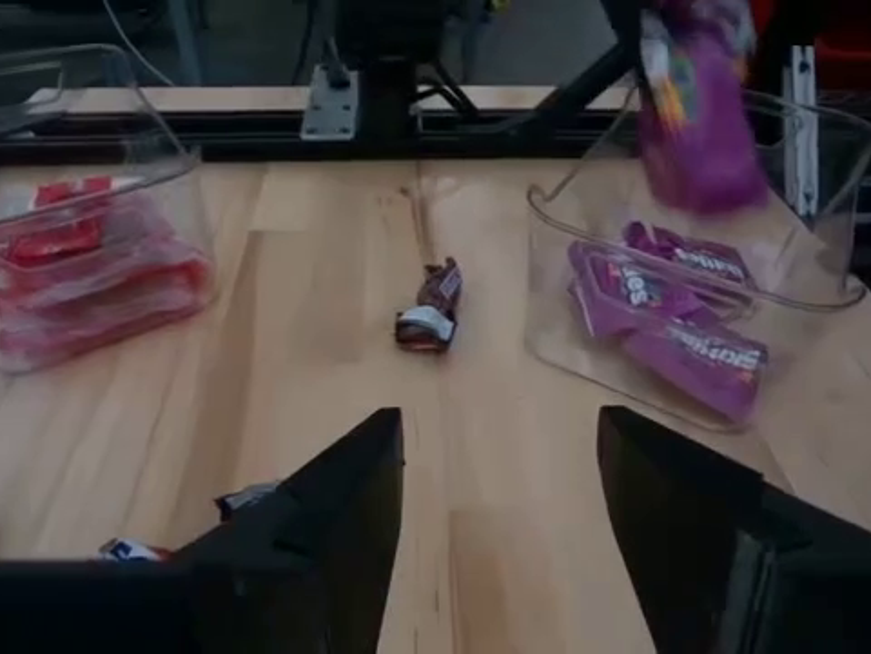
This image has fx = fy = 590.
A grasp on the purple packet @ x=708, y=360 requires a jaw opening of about 68 mm.
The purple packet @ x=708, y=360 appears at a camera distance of 358 mm.
